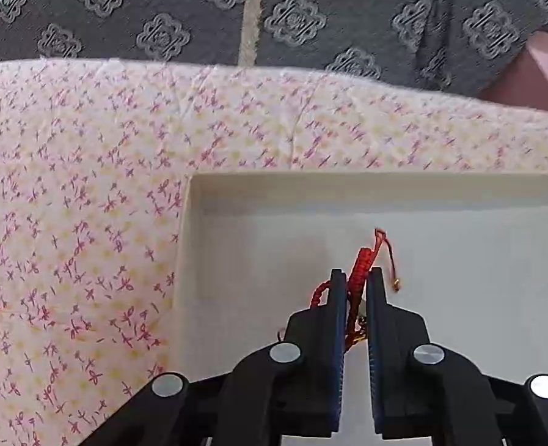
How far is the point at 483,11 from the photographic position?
1.291 feet

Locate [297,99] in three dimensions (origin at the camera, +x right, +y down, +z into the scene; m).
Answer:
(0.012, -0.072, 0.212)

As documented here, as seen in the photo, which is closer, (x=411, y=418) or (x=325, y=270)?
(x=411, y=418)

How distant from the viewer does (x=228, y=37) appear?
47.3 centimetres

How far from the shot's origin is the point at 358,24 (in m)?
0.452

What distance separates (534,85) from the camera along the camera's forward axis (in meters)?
0.388

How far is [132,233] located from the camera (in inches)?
6.90

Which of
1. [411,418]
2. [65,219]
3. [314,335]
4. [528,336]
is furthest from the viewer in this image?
[65,219]

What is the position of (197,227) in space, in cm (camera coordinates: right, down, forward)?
(-3.4, 0.2, 16.3)

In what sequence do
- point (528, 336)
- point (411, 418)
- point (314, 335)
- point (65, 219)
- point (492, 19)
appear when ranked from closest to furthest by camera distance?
1. point (411, 418)
2. point (314, 335)
3. point (528, 336)
4. point (65, 219)
5. point (492, 19)

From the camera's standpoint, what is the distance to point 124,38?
0.464 metres

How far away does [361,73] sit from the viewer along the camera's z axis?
52.3 centimetres

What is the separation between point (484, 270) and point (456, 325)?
32mm

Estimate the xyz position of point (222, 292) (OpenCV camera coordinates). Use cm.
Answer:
(-2.3, 3.0, 16.0)

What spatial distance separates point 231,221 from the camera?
6.78 inches

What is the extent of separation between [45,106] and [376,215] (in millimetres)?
224

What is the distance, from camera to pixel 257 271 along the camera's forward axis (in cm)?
16.4

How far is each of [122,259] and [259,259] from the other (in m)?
0.067

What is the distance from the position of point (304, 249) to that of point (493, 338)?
97 mm

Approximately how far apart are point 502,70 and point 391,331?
0.520 m

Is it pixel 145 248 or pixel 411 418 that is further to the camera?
pixel 145 248

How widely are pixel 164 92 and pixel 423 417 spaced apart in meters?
0.217

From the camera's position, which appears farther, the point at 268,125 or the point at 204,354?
the point at 268,125
